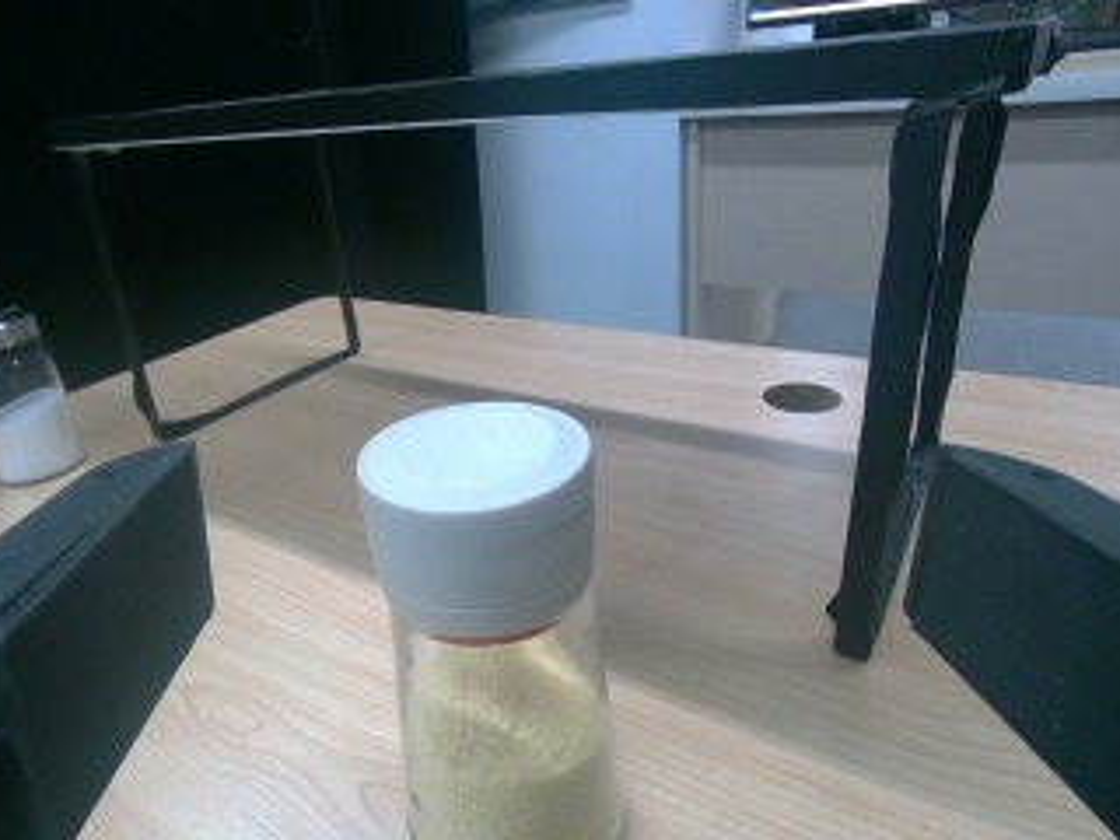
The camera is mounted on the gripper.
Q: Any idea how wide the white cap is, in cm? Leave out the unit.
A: 6.1
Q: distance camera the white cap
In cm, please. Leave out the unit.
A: 20.7
